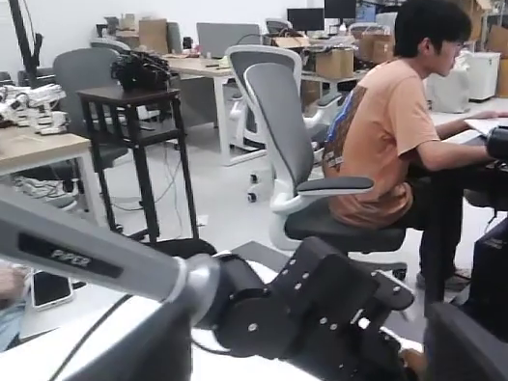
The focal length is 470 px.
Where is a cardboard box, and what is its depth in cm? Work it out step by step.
Location: (335, 63)
Edge pixels: (316, 64), (352, 64)
Apparent size = 352 - 316 = 36 px
True size: about 27.3 cm
Depth = focal length * true size / apparent size = 470 * 27.3 / 36 = 356.4 cm
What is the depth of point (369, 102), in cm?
155.5
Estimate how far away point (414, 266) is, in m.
2.178
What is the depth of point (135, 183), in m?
3.268
